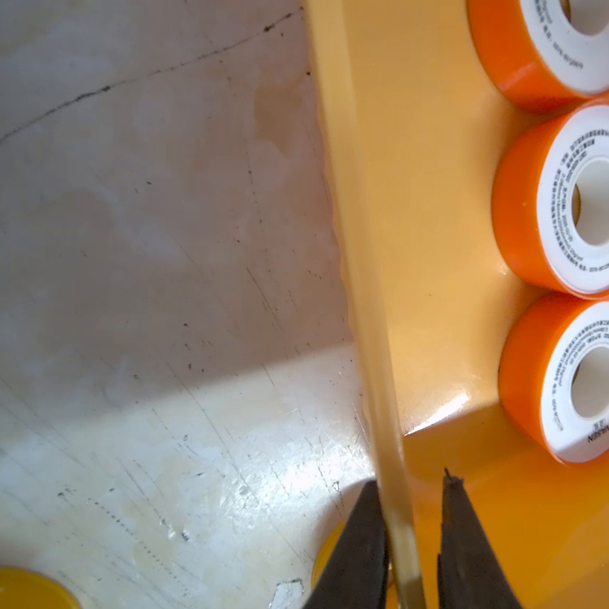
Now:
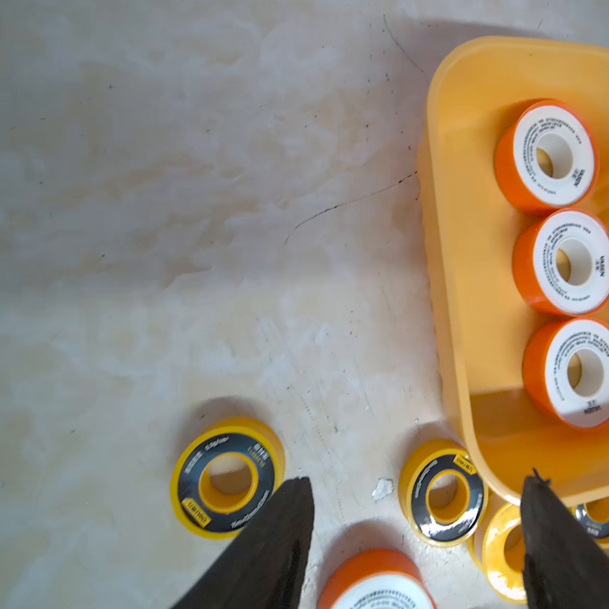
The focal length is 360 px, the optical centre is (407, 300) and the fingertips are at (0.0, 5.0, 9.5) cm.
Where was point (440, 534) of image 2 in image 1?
out of view
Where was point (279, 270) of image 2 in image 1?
out of view
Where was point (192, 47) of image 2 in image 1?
out of view
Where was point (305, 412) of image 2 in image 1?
[112, 526]
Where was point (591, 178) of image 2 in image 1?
out of view
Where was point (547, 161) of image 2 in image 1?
out of view
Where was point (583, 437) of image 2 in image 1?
[579, 471]
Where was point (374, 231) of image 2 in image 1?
[215, 148]
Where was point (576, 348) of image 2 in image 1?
[587, 347]
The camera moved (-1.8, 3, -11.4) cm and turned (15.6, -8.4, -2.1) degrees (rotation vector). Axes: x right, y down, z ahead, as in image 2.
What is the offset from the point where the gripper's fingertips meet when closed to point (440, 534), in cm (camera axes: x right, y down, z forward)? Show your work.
Same point in image 1: out of view, so can't triangulate
Depth by eye ≈ 21.4 cm
Right of the camera ≈ 2.0 cm
Down from the camera ≈ 13.1 cm
Offset = (right, down, depth) − fingertips = (2.0, 13.1, 21.4) − (0.0, 5.0, 9.5) = (2.0, 8.1, 11.9) cm
Between the fingers? no
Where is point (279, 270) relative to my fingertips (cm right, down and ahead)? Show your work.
Same point in image 1: out of view, so can't triangulate
Depth by eye ≈ 22.1 cm
Right of the camera = (x − centre x) × depth ÷ focal length = (279 − 407) × 22.1 ÷ 360 = -7.9 cm
Down from the camera = (y − centre y) × depth ÷ focal length = (270 − 300) × 22.1 ÷ 360 = -1.8 cm
Offset = (right, down, depth) − fingertips = (-7.9, -1.8, 22.1) − (0.0, 5.0, 9.5) = (-7.9, -6.8, 12.6) cm
Between the fingers? no
